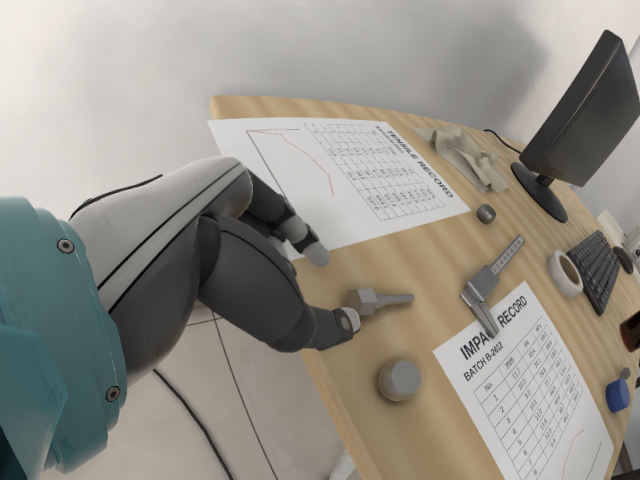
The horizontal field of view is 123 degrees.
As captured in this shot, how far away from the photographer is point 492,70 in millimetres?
594

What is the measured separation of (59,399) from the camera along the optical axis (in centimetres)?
2.3

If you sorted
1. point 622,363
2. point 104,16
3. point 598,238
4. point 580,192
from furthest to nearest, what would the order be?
1. point 580,192
2. point 598,238
3. point 622,363
4. point 104,16

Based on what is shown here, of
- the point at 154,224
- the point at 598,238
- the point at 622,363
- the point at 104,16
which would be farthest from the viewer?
the point at 598,238

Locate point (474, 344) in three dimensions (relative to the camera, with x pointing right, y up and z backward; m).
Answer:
(0.139, -0.094, -0.233)

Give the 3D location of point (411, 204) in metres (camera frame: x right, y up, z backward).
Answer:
(0.106, 0.041, -0.334)

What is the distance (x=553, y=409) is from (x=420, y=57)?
2.030 ft

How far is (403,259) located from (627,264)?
0.918m

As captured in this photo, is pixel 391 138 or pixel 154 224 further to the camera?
pixel 391 138

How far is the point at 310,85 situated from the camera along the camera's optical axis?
0.471 metres

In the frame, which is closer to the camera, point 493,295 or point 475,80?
point 493,295

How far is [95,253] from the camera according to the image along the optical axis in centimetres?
5.0

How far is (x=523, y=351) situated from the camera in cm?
24.6

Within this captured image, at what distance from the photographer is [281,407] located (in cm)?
80.6

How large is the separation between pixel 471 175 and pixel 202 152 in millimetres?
471

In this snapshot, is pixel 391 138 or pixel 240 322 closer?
pixel 240 322

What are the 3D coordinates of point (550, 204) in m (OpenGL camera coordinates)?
(0.518, 0.080, -0.528)

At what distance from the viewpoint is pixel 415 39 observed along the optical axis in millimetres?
459

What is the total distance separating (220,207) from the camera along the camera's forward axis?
97 mm

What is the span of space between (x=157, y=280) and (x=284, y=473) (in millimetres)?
907

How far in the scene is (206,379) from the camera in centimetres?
78.6

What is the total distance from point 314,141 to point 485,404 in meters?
0.334

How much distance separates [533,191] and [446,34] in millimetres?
382
